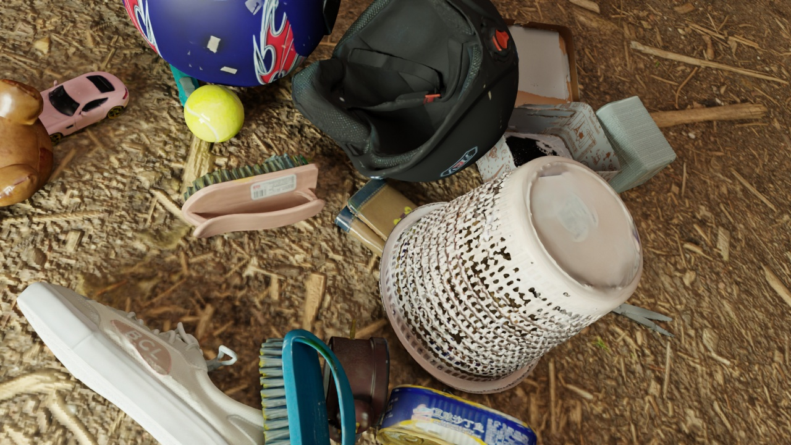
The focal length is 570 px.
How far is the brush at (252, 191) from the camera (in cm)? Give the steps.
Edges: (181, 212), (317, 179)
Physical size across the view ≈ 14.9 cm
Size in pixels = √((317 - 181)² + (212 - 179)²) = 140 px
Distance = focal length × physical size / size in pixels = 570 × 14.9 / 140 = 60.7 cm
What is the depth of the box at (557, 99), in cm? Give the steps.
Edges: (508, 19), (506, 172)
Physical size across the view ≈ 21.6 cm
Size in pixels = √((508 - 506)² + (172 - 19)²) = 153 px
Distance = focal length × physical size / size in pixels = 570 × 21.6 / 153 = 80.5 cm
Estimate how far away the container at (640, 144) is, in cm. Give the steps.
Edges: (601, 106), (649, 179)
Physical size across the view ≈ 12.8 cm
Size in pixels = √((649 - 601)² + (179 - 106)²) = 87 px
Distance = focal length × physical size / size in pixels = 570 × 12.8 / 87 = 83.9 cm
